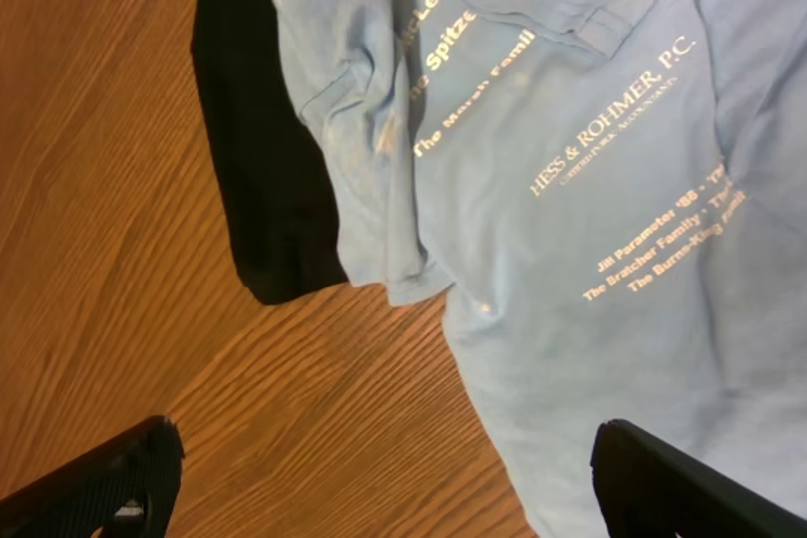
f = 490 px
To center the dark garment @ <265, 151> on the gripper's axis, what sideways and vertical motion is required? The gripper is lined up with the dark garment @ <265, 151> once it moves 76 millimeters to the left and 11 millimeters up.
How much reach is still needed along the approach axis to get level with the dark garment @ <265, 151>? In the pointing direction, the distance still to close between the jaws and the dark garment @ <265, 151> is 232 millimeters.
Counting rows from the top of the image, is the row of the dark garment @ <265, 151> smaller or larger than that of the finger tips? The row number is smaller for the dark garment @ <265, 151>.
